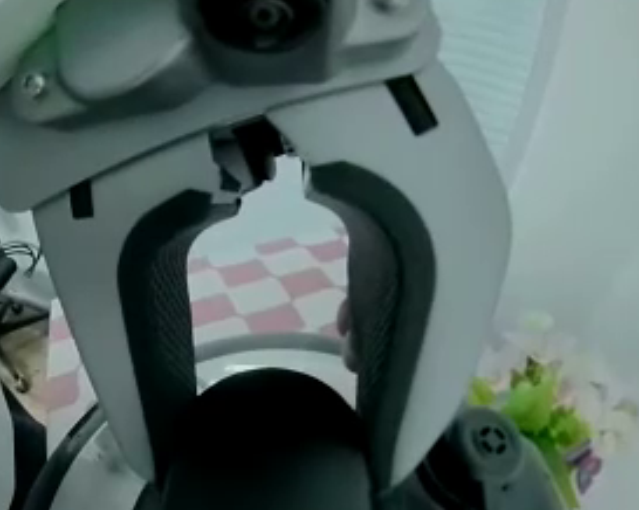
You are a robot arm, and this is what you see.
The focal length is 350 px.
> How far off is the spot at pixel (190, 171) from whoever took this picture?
3.8 inches
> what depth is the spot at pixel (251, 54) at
3.3 inches
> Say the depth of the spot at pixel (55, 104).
3.2 inches
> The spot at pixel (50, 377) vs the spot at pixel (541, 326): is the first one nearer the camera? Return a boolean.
False
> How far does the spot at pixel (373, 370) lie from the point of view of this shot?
4.3 inches
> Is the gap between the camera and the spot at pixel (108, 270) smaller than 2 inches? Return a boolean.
False
